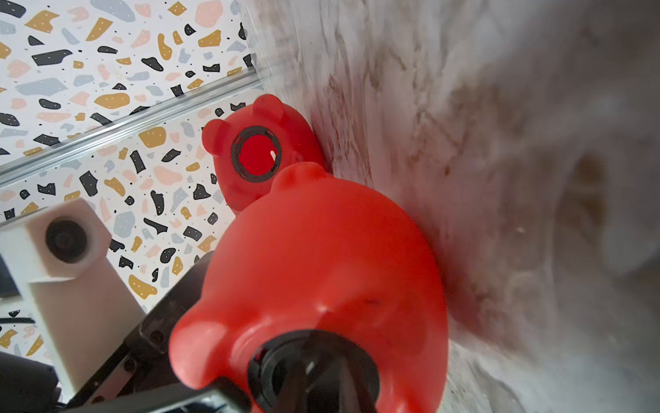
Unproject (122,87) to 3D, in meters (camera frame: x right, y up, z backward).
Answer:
(-0.449, 0.241, -0.626)

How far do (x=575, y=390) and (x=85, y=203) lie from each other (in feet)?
0.677

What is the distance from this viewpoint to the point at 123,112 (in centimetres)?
69.1

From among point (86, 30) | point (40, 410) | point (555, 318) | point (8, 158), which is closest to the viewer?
point (555, 318)

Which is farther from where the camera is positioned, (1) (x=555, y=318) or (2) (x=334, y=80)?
(2) (x=334, y=80)

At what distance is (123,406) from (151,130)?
2.562ft

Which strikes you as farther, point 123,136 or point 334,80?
point 123,136

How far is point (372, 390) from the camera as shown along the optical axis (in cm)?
9.4

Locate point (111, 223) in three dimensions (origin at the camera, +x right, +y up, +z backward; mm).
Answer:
(-540, -38, -711)

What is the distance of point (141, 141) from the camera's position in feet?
2.395

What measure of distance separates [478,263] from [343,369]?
0.053 metres

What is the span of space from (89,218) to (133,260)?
680mm

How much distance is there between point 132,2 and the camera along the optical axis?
0.483 metres

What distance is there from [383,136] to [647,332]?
0.098 m

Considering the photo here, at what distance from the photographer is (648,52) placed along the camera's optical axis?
0.039 metres

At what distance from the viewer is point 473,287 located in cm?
10.6

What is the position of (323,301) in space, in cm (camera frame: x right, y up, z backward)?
(-0.2, -2.6, -8.5)

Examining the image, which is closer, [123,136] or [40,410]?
[40,410]

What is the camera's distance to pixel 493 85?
0.212 ft

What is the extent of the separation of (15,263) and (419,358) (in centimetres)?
16.8

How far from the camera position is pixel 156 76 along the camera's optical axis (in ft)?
2.101

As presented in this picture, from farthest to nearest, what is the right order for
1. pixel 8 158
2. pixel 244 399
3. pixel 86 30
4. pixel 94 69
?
pixel 8 158, pixel 94 69, pixel 86 30, pixel 244 399

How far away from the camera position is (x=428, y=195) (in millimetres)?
113
